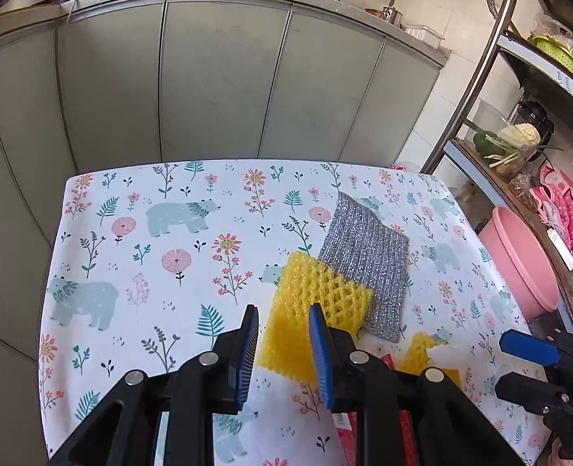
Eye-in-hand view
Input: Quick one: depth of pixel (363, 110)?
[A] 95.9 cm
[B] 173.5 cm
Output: [A] 95.9 cm
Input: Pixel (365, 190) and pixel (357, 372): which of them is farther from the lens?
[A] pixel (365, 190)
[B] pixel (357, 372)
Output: [A] pixel (365, 190)
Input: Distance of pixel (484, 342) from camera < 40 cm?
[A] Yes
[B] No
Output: [A] Yes
